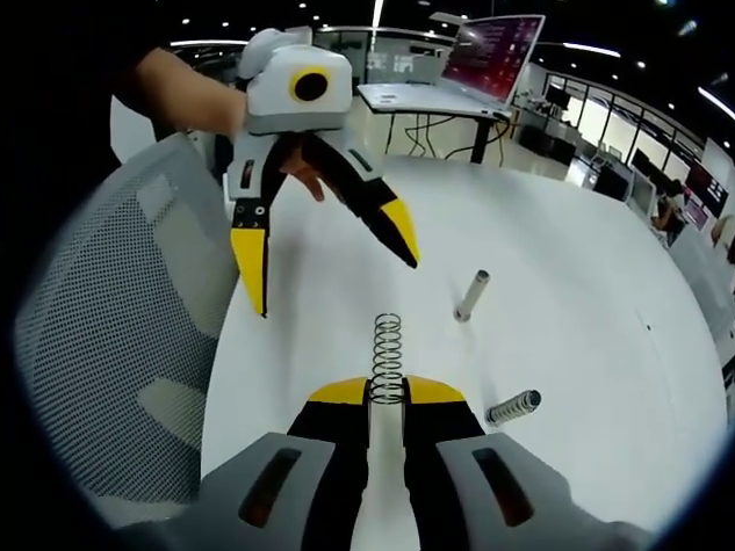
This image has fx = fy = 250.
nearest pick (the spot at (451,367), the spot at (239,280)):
the spot at (451,367)
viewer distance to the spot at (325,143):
166 millimetres
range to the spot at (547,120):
2925 millimetres
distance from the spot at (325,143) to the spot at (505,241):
268 millimetres
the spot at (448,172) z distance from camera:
457 millimetres
